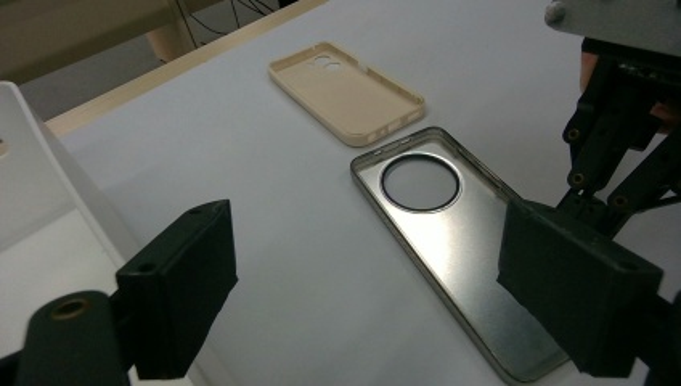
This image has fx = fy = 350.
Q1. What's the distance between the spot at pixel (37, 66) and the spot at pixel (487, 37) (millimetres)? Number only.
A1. 1613

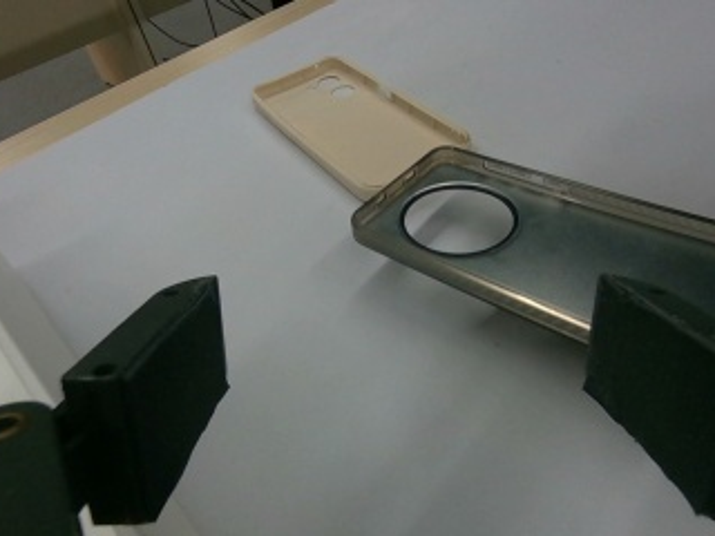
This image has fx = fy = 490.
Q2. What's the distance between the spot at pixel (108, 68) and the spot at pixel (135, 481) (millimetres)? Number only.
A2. 2222

